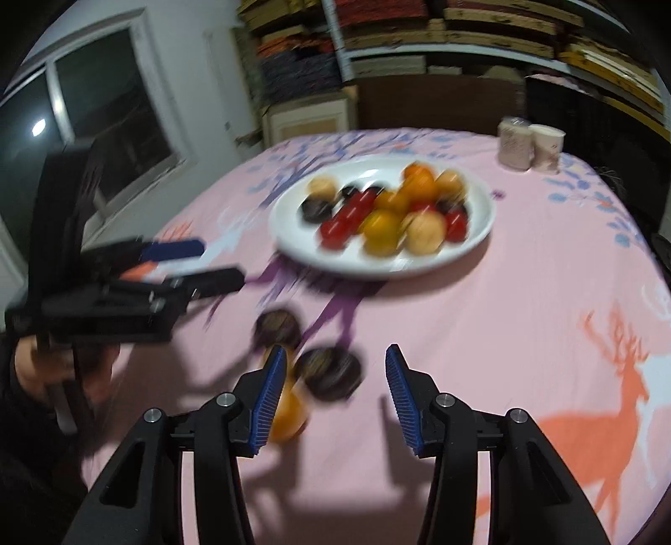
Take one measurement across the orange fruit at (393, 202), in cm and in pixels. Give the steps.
Physical size ~ 3.5 cm
Edge pixels: (376, 197), (408, 207)
Size in the image = sqrt((408 - 376)**2 + (207 - 197)**2) = 34 px
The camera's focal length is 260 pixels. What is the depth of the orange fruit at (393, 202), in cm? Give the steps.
Depth = focal length * physical size / size in the image = 260 * 3.5 / 34 = 26.8 cm
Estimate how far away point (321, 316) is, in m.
0.221
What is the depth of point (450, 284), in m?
0.214
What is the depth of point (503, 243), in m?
0.234
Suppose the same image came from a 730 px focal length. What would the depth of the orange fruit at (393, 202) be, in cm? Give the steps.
Depth = focal length * physical size / size in the image = 730 * 3.5 / 34 = 75.1 cm
